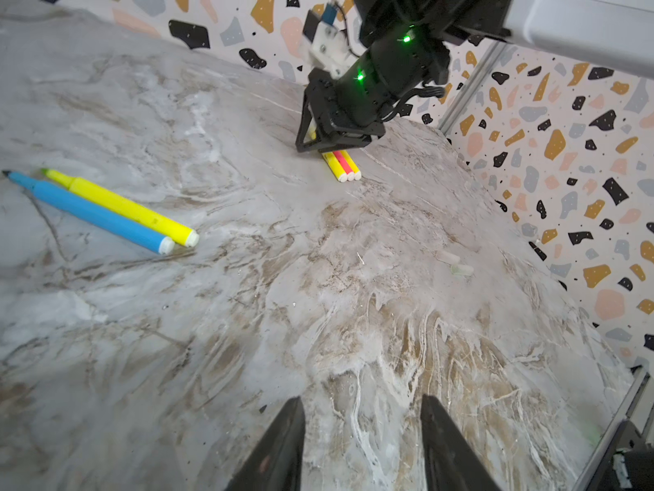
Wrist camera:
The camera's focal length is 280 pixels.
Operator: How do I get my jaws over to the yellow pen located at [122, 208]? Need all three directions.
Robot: 8.0 inches left, 0.7 inches up and 6.6 inches forward, gripper frame.
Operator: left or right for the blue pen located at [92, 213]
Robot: My answer: left.
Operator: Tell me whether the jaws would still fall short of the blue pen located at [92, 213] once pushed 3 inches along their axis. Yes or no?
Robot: Yes.
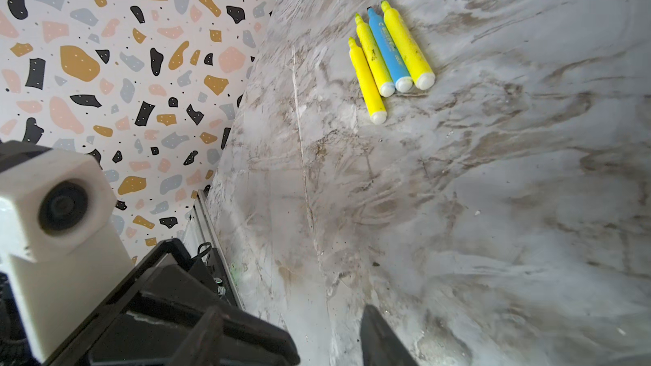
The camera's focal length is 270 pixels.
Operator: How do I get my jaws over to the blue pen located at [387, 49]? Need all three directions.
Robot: 3.8 inches right, 2.4 inches up and 8.7 inches forward, gripper frame.
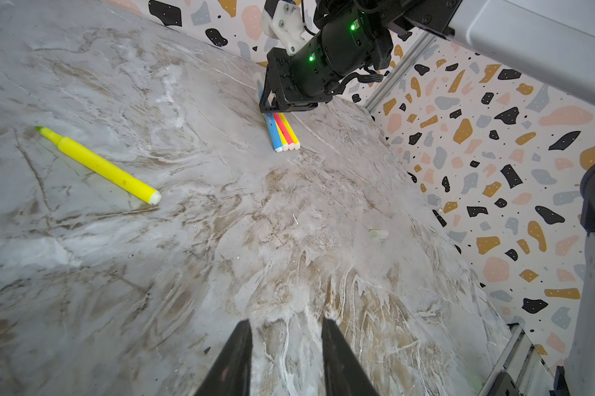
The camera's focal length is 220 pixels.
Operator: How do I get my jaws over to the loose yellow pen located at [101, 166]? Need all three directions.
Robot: 7.2 inches left, 0.9 inches up and 6.1 inches forward, gripper frame.
